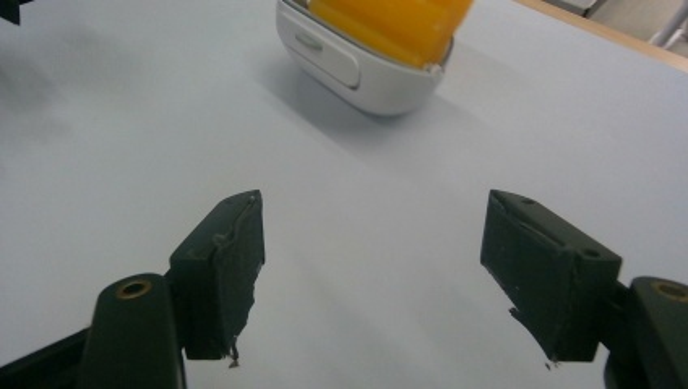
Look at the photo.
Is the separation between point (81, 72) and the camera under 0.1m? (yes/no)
no
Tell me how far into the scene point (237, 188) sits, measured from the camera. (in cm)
Point (237, 188) lies at roughly 23cm from the camera.
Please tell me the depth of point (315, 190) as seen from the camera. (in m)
Relative to the camera, point (315, 190) sits at a depth of 0.22m.
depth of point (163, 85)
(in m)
The distance between the lens and point (163, 85) is 0.28m.
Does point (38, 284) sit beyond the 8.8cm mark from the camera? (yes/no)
yes
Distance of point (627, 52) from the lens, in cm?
Measured from the camera, point (627, 52) is 30cm away.
